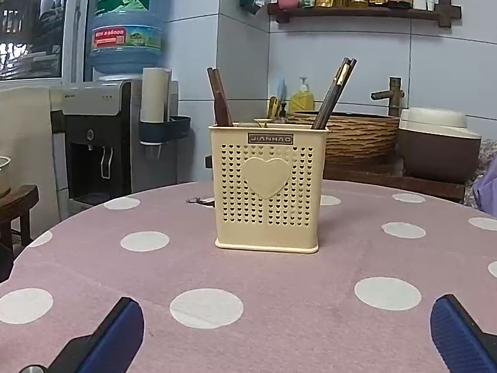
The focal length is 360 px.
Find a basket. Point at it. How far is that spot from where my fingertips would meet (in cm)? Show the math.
Where the fingertips would meet: at (289, 295), depth ≈ 12.9 cm
Basket: at (268, 169), depth ≈ 41.8 cm
Ahead = object depth - fingertip depth = 41.8 - 12.9 = 28.9 cm
Right of the fingertips ≈ -2.3 cm
Down from the fingertips ≈ -6.9 cm
Distance = √(ahead² + right² + down²) = √(28.9² + (-2.3)² + (-6.9)²) = 29.8 cm
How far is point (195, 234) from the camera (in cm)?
49.2
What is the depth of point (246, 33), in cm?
125.0
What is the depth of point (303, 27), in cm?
136.4
